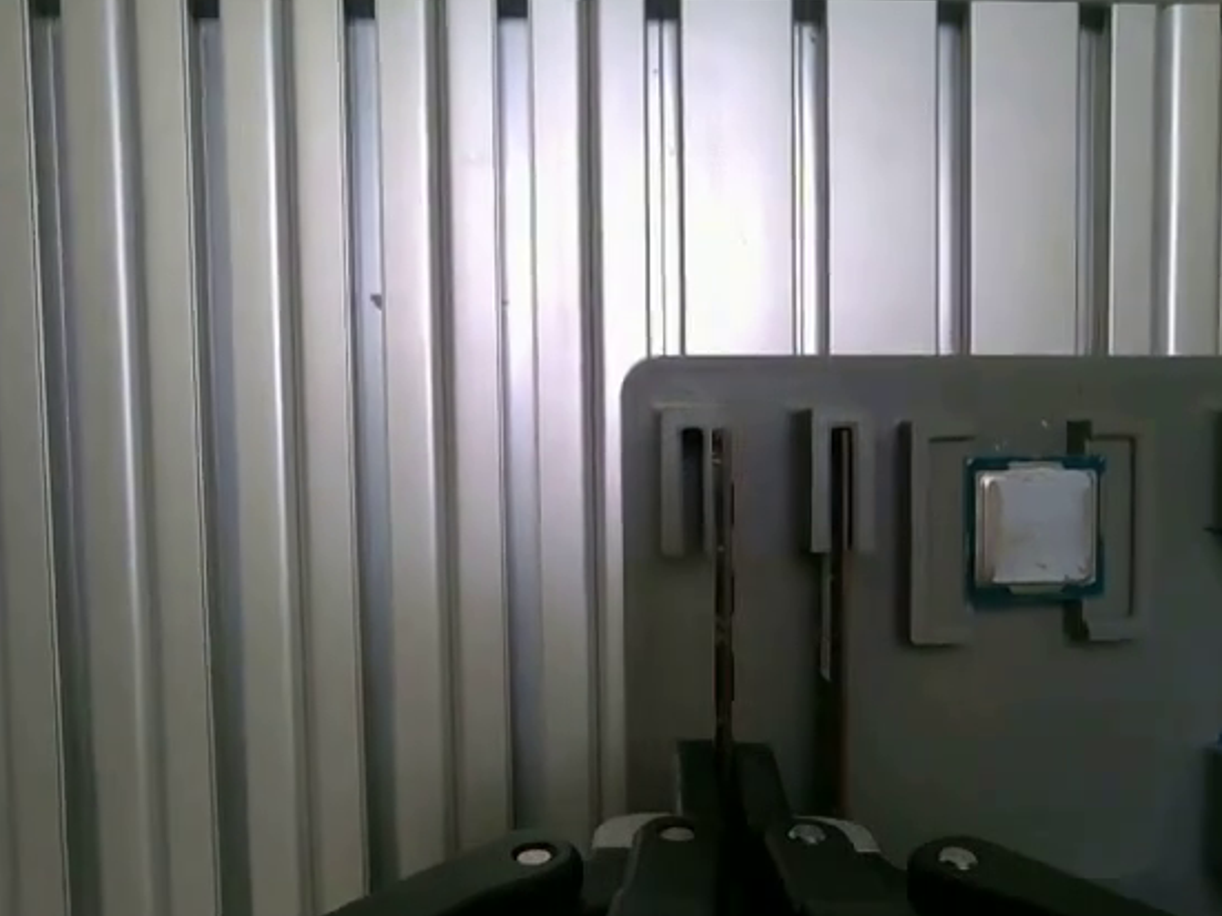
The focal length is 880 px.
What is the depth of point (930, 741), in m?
0.233
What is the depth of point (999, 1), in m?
0.234
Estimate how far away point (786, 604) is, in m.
0.228
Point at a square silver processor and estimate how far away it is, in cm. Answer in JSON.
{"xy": [1036, 509], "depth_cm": 22.0}
